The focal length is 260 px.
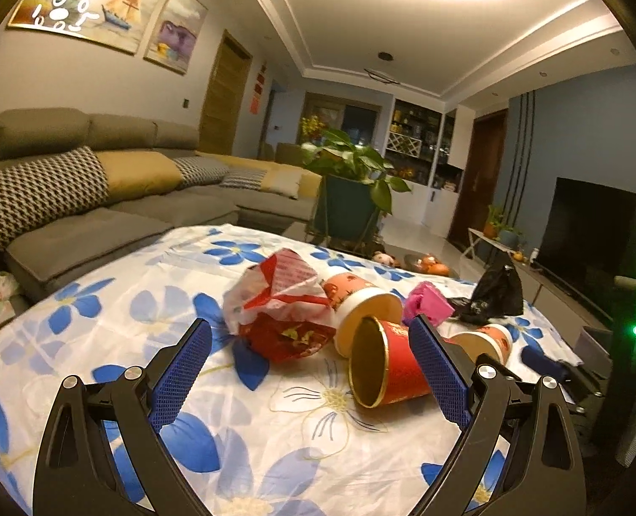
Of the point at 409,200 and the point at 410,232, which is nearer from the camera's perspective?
the point at 410,232

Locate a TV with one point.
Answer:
(596, 231)

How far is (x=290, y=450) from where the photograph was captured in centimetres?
13.2

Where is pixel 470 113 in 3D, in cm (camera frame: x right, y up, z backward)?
(272.5, 254.4, -342.7)

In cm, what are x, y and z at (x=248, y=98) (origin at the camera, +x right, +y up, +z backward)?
(-101.4, 234.0, -313.8)

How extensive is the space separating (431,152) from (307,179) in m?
3.521

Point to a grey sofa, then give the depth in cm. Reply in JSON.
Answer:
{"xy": [102, 218], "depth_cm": 76.4}

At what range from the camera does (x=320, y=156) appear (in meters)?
0.543

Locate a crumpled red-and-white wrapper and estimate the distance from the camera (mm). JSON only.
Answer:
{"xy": [280, 302], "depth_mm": 181}

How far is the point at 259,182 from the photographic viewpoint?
1.967m

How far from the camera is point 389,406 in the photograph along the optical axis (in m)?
0.184

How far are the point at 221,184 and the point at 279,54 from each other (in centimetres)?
289.5

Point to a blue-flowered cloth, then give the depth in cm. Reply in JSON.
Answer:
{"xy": [102, 319], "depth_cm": 15.7}

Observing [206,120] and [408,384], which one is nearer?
[408,384]

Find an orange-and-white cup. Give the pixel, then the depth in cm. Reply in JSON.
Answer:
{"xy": [355, 307], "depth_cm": 20.1}

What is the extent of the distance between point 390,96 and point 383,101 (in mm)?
190

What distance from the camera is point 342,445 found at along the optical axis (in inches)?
5.59

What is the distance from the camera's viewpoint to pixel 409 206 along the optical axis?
468.0cm

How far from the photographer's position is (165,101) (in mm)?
1616

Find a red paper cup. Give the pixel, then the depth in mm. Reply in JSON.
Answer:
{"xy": [398, 374], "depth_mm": 160}

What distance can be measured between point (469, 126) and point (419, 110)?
3.643ft

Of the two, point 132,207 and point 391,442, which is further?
point 132,207

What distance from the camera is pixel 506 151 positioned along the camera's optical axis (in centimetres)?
249.3
